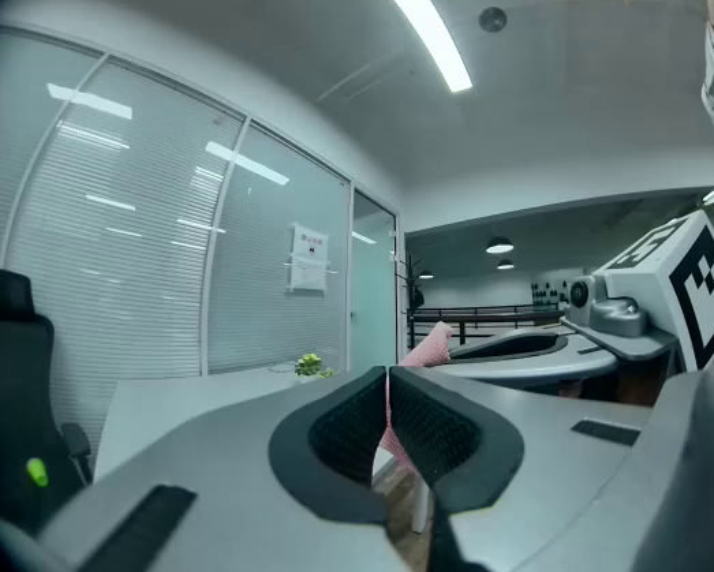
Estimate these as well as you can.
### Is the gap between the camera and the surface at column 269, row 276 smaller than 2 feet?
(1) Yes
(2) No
(2) No

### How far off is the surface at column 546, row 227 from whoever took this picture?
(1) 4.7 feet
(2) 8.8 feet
(2) 8.8 feet

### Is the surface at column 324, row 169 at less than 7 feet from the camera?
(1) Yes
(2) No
(1) Yes

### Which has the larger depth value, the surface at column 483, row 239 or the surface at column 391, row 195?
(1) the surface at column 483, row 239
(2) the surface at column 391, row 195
(1) the surface at column 483, row 239

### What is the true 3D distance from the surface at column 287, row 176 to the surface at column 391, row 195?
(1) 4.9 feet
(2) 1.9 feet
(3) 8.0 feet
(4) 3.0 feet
(1) 4.9 feet

